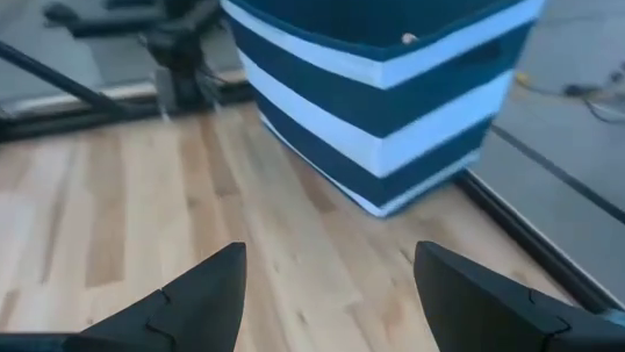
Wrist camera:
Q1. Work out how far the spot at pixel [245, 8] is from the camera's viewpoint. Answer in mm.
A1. 494 mm

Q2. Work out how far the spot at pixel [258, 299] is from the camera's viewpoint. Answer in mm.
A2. 431 mm

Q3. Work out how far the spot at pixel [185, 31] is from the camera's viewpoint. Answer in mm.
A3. 699 mm

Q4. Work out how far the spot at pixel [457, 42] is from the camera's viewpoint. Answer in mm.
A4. 390 mm

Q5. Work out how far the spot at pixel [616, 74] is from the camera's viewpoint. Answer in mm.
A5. 2907 mm

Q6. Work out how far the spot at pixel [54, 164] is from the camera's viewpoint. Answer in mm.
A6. 627 mm

